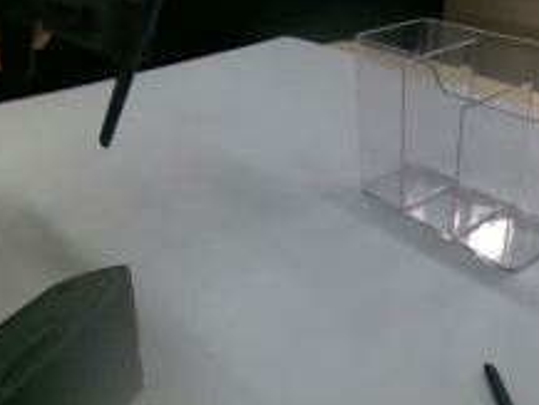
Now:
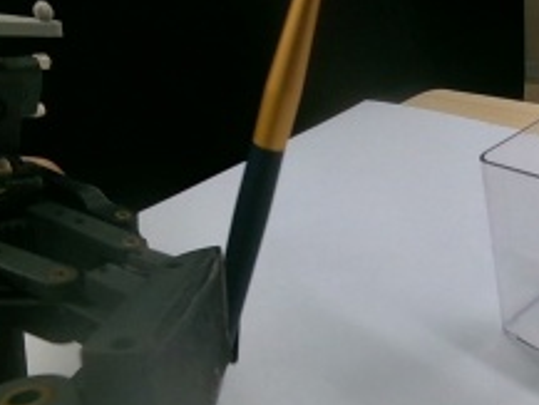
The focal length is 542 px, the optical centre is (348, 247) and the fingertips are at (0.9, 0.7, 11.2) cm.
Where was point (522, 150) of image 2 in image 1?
[388, 40]
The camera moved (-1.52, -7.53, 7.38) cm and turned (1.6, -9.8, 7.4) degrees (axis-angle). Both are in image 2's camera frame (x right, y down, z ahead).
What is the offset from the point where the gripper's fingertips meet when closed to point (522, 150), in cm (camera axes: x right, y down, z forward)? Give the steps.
Match in image 1: (388, 40)
Lens distortion: small
With the camera's turn undone = (388, 40) rotated by (-1.6, 9.8, -7.4) degrees = (455, 43)
Shift in y = 43 - 150 = -107 px
Pixels from centre = 43 - 247 = -204 px
Depth = (focal length × move down - pixels from centre × move ahead) / shift = (542 × (-7.53) - (-204) × 7.38) / (-107) = (-4081.26 - (-1505.52)) / (-107) = -2575.74 / (-107) = 24.1 cm
Right of the camera = (x - centre x) × depth / focal length = (522 - 348) × 24.1 / 542 = 7.7 cm
Down from the camera = (y - centre y) × depth / focal length = (150 - 247) × 24.1 / 542 = -4.3 cm
Offset = (right, down, depth) - fingertips = (7.7, -4.3, 24.1) - (0.9, 0.7, 11.2) = (6.8, -5.0, 12.9) cm
Between the fingers? no
